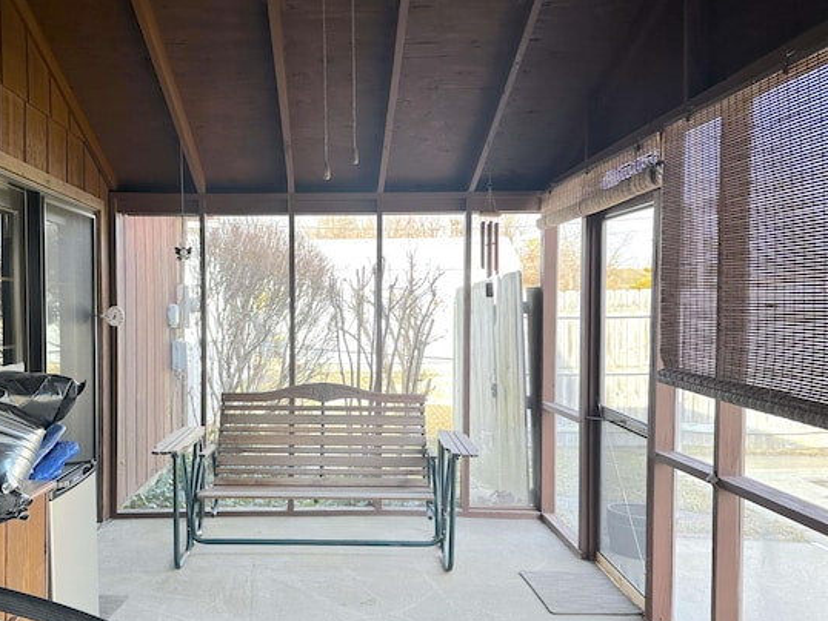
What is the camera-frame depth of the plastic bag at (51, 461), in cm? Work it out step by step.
Opposite edges: (75, 441), (36, 481)
Physical size across the line of sight ≈ 16.8 cm
Size in pixels = √((75 - 36)² + (481 - 441)²) = 56 px
Focal length ≈ 690 px
Depth = focal length × physical size / size in pixels = 690 × 16.8 / 56 = 207.0 cm
